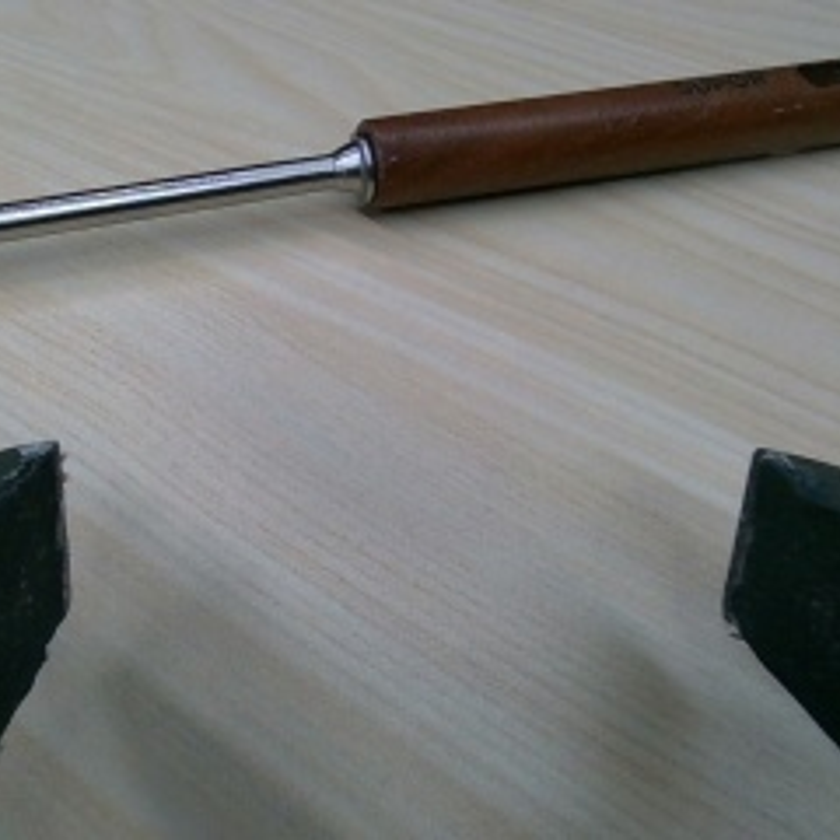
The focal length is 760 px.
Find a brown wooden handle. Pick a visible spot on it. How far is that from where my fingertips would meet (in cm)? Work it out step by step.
Where the fingertips would meet: pixel (380, 464), depth: about 11.2 cm
Brown wooden handle: pixel (572, 138), depth: about 15.4 cm
Forward = object depth - fingertip depth = 15.4 - 11.2 = 4.2 cm
Right of the fingertips: about 4.2 cm
Down from the fingertips: about -6.4 cm
Straight-line distance = sqrt(forward^2 + right^2 + down^2) = sqrt(4.2^2 + 4.2^2 + (-6.4)^2) = 8.7 cm
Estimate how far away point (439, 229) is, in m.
0.156
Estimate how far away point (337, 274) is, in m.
0.148
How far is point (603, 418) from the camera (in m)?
0.130
